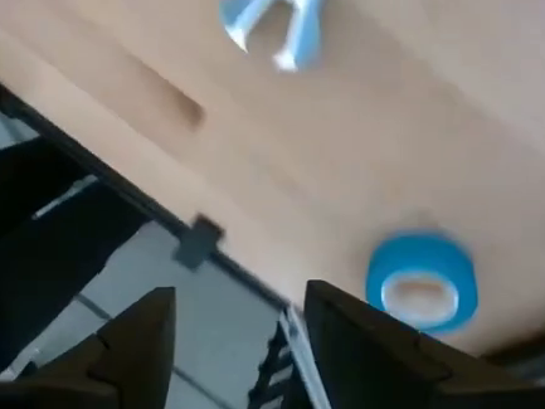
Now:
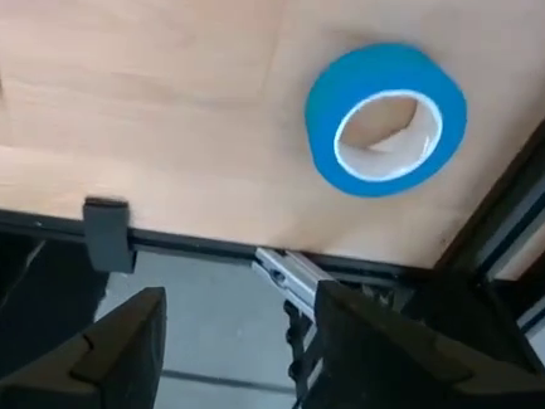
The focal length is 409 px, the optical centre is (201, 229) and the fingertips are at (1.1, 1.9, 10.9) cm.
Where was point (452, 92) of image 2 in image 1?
[472, 292]
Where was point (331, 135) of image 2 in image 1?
[383, 277]
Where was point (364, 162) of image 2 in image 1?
[394, 303]
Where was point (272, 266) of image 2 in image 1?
[293, 323]
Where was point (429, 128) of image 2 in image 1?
[446, 306]
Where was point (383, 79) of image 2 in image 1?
[433, 266]
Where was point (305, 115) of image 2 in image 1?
[372, 257]
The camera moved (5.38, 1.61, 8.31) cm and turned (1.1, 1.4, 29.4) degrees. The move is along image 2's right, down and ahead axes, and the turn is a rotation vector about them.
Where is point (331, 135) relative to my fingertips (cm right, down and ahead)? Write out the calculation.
Same point in image 1: (383, 277)
Lens distortion: small
With the camera's turn undone = (383, 277) rotated by (-1.1, -1.4, -29.4) degrees = (374, 192)
Parallax in y = 192 - 135 = 57 px
Pixels from centre = 192 - 229 = -37 px
Depth = (focal length · move down - pixels from centre · move ahead) / parallax = (409 · 1.61 - (-37) · 8.31) / 57 = (658.49 - (-307.47)) / 57 = 965.96 / 57 = 16.9 cm
Right of the camera = (x - centre x) · depth / focal length = (331 - 201) · 16.9 / 409 = 5.4 cm
Down from the camera = (y - centre y) · depth / focal length = (135 - 229) · 16.9 / 409 = -3.9 cm
Offset = (right, down, depth) - fingertips = (5.4, -3.9, 16.9) - (1.1, 1.9, 10.9) = (4.3, -5.8, 6.0) cm
Is that point where the fingertips would close? no
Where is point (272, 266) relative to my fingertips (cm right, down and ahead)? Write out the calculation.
Same point in image 1: (293, 323)
Lens distortion: small
With the camera's turn undone = (293, 323) rotated by (-1.1, -1.4, -29.4) degrees = (319, 276)
Parallax in x = 319 - 272 = 47 px
Pixels from centre = 319 - 201 = 118 px
Depth = (focal length · move right - pixels from centre · move ahead) / parallax = (409 · 5.38 - 118 · 8.31) / 47 = (2200.42 - 980.58) / 47 = 1219.84 / 47 = 26.0 cm
Right of the camera = (x - centre x) · depth / focal length = (272 - 201) · 26.0 / 409 = 4.5 cm
Down from the camera = (y - centre y) · depth / focal length = (266 - 229) · 26.0 / 409 = 2.4 cm
Offset = (right, down, depth) - fingertips = (4.5, 2.4, 26.0) - (1.1, 1.9, 10.9) = (3.4, 0.5, 15.1) cm
Is that point where the fingertips would close? no
